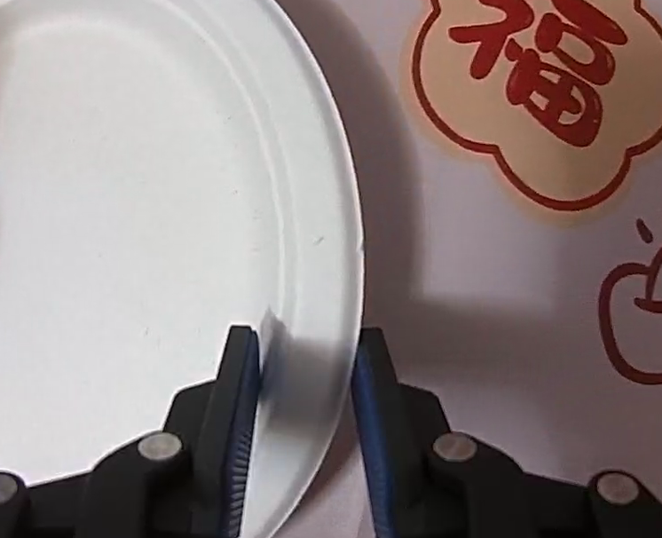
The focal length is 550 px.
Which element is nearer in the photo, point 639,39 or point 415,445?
point 415,445

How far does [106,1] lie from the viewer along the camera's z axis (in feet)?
0.475

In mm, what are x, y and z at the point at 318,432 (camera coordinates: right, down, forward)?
(-3, 38, 122)

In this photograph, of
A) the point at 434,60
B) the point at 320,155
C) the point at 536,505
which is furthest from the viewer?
the point at 434,60

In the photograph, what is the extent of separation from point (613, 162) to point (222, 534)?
0.130 metres

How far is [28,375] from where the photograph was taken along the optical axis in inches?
6.18

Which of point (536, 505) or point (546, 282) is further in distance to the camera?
point (546, 282)

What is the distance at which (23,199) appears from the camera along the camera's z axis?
158 mm

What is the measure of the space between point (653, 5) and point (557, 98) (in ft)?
0.157

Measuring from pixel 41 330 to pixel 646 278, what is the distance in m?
0.181

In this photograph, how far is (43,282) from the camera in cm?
15.6

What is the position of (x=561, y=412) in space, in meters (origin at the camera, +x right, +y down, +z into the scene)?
(0.062, 0.040, 0.134)

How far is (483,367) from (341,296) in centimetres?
4.7

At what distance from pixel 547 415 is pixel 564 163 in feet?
0.222

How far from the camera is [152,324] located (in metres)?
0.145

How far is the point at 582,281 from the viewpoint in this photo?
0.134 meters

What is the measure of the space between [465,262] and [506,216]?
16mm

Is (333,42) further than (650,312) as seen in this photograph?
Yes

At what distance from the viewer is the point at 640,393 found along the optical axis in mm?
129

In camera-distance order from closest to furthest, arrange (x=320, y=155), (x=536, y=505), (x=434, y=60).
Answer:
(x=536, y=505)
(x=320, y=155)
(x=434, y=60)

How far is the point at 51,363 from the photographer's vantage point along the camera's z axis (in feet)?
0.508

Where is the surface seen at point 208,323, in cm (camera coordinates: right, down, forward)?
(-3.2, 1.5, 14.0)

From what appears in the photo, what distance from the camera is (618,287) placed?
132mm
